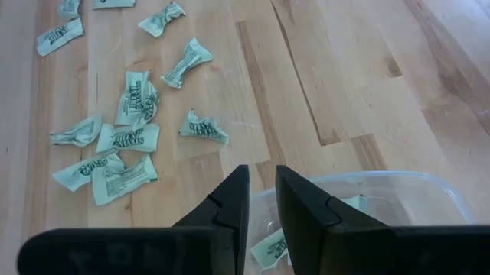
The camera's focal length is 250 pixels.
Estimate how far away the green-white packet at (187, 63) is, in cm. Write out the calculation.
True size ~ 5.2 cm
Opposite edges: (167, 83), (203, 48)
Apparent size = sqrt((203 - 167)**2 + (83 - 48)**2) = 50 px
Depth = focal length * true size / apparent size = 250 * 5.2 / 50 = 26.0 cm
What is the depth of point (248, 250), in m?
0.20
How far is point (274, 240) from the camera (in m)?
0.19
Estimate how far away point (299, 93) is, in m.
0.23
